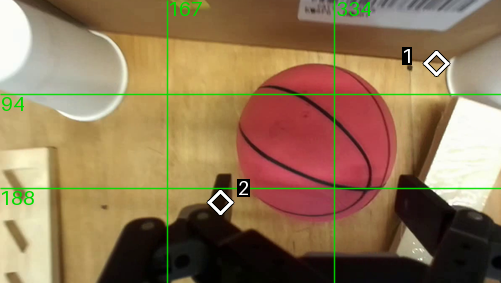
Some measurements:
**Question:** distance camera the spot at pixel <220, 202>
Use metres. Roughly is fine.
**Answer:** 0.13m

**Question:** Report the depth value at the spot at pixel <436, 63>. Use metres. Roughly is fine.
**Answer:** 0.29m

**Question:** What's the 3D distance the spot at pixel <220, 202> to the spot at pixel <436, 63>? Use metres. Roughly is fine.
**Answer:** 0.27m

